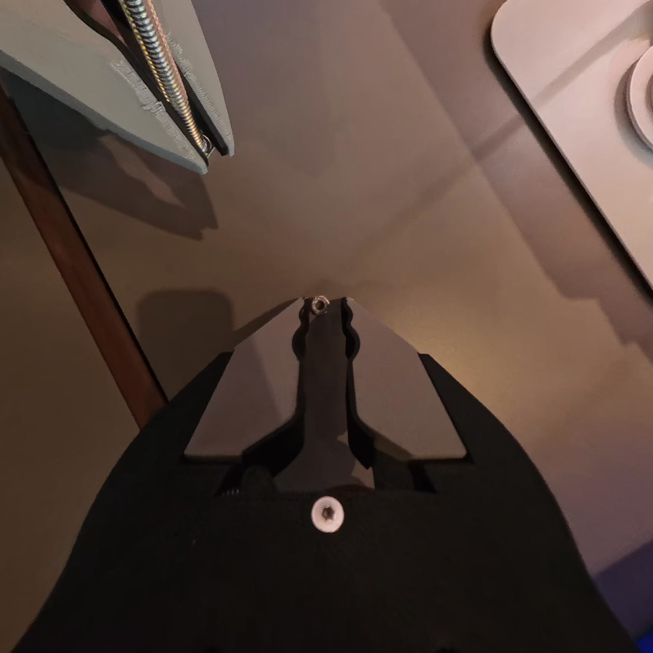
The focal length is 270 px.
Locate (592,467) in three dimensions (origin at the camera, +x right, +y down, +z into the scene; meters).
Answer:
(0.147, 0.078, 0.152)

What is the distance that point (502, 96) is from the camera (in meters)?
0.169

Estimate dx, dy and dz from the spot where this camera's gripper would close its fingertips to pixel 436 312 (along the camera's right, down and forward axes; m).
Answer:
(0.064, 0.007, 0.005)

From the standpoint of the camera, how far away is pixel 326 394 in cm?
15.3

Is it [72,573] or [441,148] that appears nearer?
[72,573]

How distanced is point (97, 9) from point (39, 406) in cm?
18.5

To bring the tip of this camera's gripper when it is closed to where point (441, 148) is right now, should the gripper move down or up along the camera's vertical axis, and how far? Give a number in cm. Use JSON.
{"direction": "up", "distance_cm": 9.3}

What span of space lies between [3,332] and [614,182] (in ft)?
1.181

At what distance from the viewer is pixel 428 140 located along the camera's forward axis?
0.166 meters

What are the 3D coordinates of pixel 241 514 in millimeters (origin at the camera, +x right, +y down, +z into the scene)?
(-15, 34, 49)

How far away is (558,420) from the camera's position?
154 mm

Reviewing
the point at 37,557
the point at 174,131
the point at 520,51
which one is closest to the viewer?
the point at 174,131

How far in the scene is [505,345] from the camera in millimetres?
157

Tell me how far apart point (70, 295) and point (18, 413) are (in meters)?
0.068

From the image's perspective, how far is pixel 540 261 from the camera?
0.528 ft

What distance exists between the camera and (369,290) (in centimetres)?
15.8

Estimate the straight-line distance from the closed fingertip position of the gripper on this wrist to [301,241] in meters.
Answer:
0.038

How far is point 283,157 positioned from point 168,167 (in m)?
0.068

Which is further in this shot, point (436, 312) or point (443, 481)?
point (436, 312)

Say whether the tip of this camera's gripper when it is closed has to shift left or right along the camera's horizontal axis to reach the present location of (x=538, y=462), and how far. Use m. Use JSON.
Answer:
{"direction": "right", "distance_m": 0.118}

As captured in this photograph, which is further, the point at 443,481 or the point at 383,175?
the point at 383,175

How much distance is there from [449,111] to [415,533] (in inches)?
8.44

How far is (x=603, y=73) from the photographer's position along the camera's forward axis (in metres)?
0.167

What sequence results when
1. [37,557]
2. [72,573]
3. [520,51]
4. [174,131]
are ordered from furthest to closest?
1. [520,51]
2. [37,557]
3. [174,131]
4. [72,573]

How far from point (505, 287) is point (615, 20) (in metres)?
0.184

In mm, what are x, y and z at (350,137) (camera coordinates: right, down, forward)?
(15, -114, 165)

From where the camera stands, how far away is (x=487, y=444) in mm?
66
